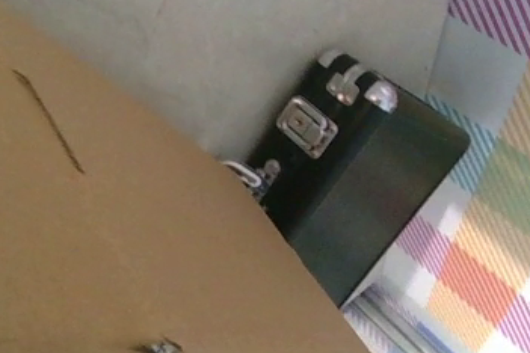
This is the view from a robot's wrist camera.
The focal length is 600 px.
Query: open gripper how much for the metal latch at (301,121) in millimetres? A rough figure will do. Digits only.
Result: 26
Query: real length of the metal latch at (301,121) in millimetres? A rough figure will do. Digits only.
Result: 39
